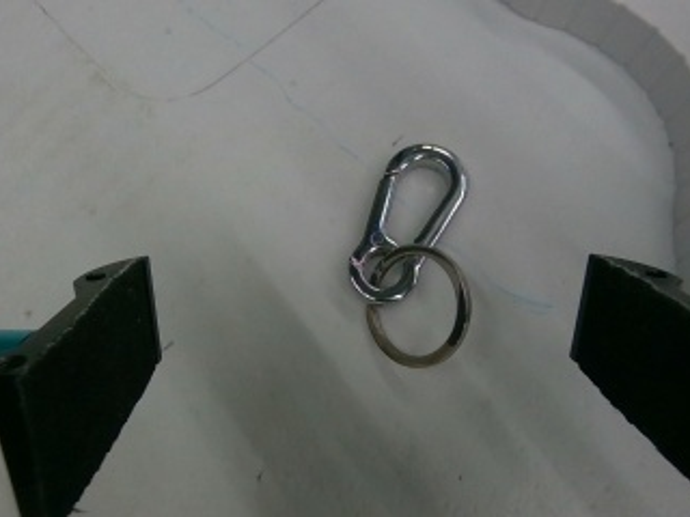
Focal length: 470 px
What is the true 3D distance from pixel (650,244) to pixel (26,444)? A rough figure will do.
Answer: They're about 14 cm apart.
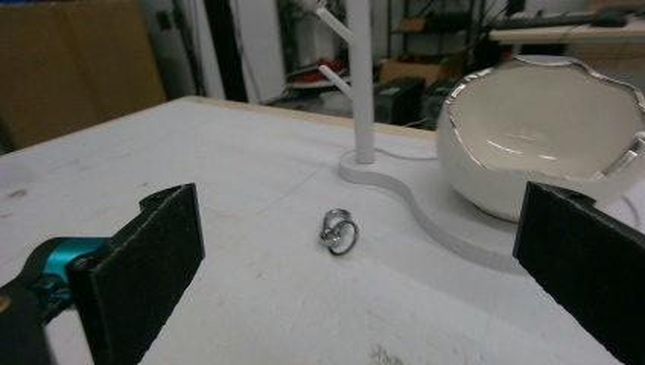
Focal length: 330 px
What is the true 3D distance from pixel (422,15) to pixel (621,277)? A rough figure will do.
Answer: They're about 322 cm apart.
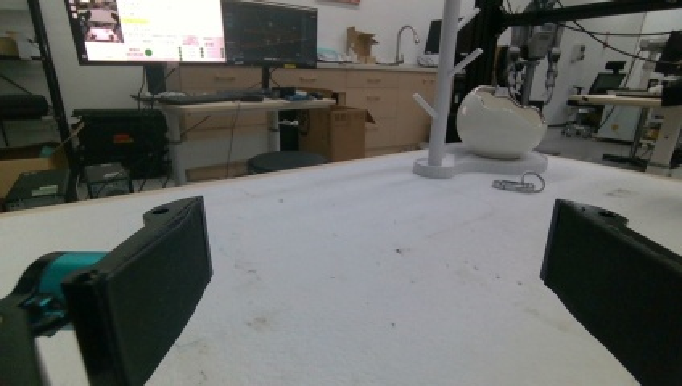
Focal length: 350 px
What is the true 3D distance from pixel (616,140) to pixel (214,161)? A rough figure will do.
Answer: They're about 376 cm apart.
